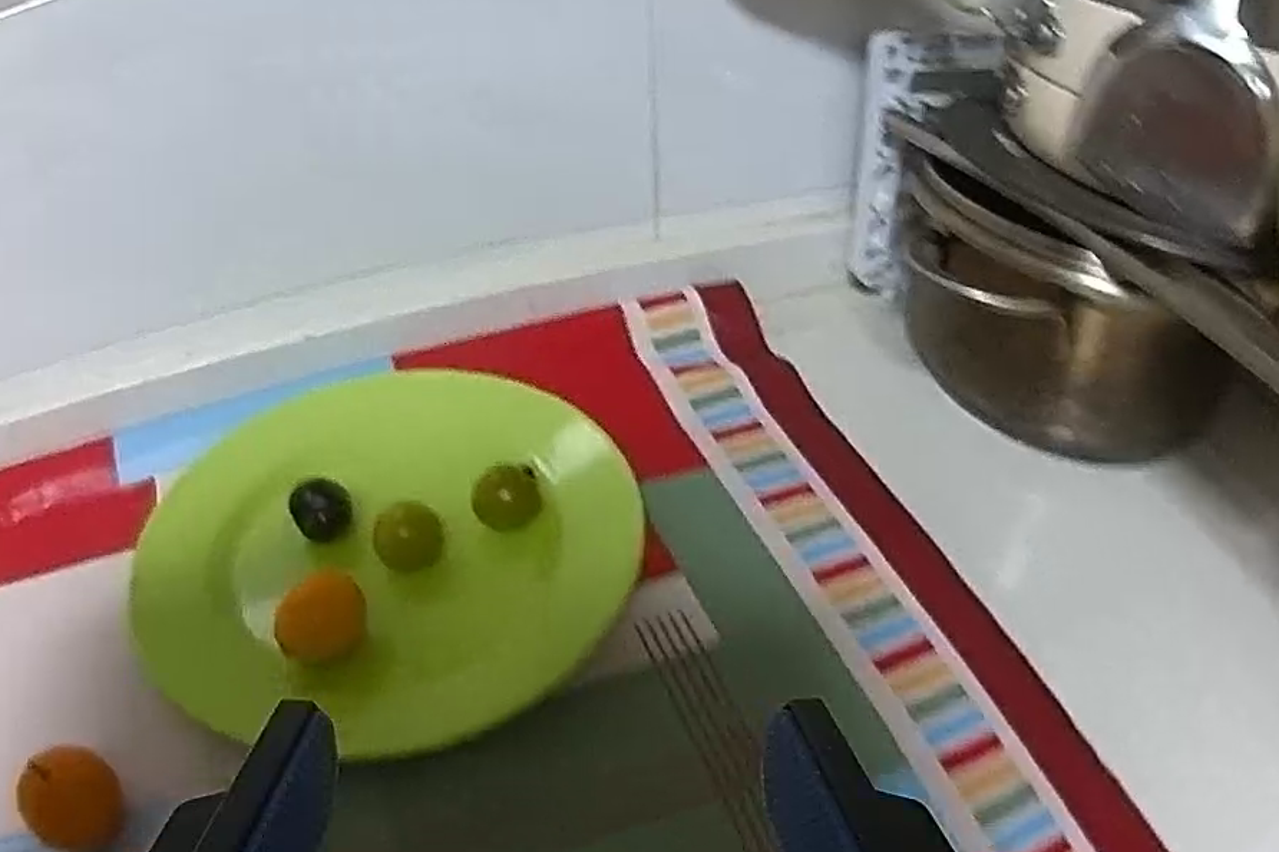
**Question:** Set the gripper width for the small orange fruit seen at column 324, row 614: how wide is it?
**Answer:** It's about 3.8 centimetres across.

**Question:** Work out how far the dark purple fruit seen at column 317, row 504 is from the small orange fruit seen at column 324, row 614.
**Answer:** My estimate is 6.5 centimetres.

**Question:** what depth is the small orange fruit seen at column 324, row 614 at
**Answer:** Its depth is about 31.2 centimetres.

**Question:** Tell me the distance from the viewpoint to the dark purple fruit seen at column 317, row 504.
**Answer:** I'd say 36.2 centimetres.

